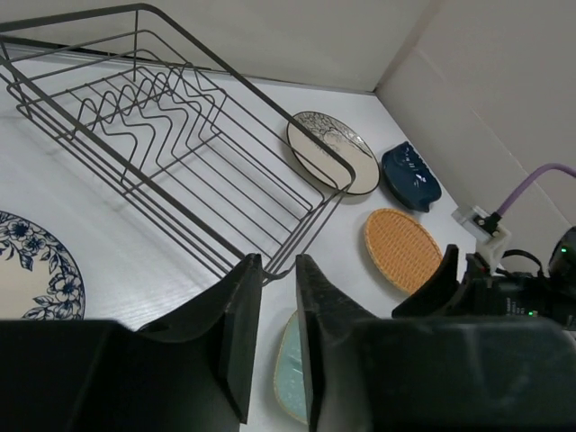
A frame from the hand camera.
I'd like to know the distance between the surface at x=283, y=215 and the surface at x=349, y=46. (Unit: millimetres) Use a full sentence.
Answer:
As the crow flies, the surface at x=283, y=215 to the surface at x=349, y=46 is 519 mm.
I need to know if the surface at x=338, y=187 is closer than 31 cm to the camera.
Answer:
No
